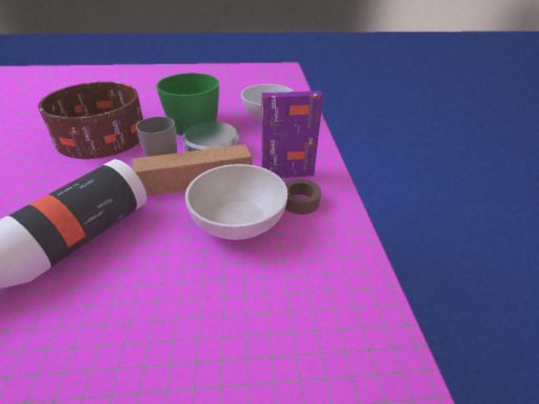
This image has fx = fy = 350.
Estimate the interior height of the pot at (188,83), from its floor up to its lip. Roughly 70mm
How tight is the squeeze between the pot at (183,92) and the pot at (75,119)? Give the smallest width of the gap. Roughly 31mm
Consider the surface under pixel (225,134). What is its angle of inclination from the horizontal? Roughly 0°
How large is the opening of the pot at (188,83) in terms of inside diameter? Roughly 95mm
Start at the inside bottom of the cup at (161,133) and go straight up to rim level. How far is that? Roughly 63mm
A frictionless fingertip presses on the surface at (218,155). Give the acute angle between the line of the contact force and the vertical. Roughly 1°
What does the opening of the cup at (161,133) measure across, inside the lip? Roughly 47mm
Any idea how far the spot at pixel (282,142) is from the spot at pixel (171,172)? Roughly 149mm
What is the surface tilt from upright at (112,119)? Roughly 0°
